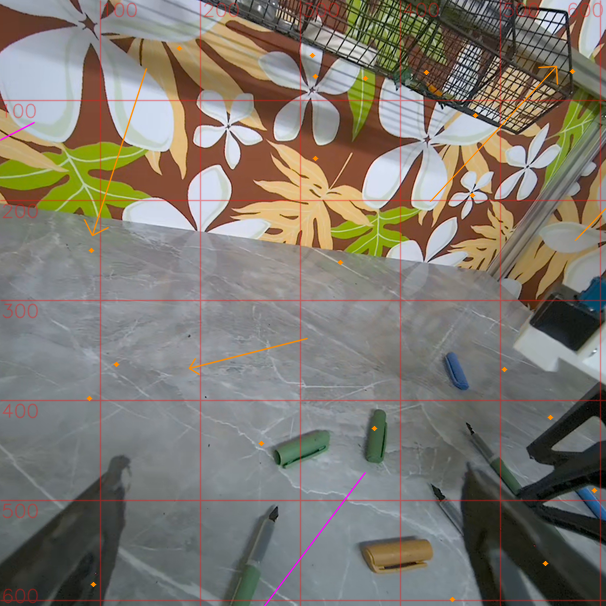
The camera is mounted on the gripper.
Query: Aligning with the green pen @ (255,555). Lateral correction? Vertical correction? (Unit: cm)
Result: 2.3 centimetres to the left, then 16.5 centimetres down
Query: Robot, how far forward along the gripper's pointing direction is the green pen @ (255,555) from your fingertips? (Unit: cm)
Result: Around 7.5 centimetres
